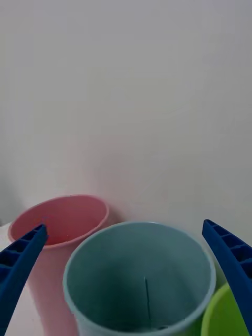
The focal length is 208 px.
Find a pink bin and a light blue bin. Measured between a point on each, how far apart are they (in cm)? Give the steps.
Pink bin: at (58, 220), depth ≈ 42.3 cm
Light blue bin: at (139, 273), depth ≈ 31.3 cm
Difference across the image ≈ 16.8 cm
Depth difference = 42.3 − 31.3 = 11.0 cm
Straight-line distance = √(difference across the image² + depth difference²) = √(16.8² + 11.0²) = 20.1 cm
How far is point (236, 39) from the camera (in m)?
0.19
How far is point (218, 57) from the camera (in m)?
0.20
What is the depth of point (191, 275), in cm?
26.1
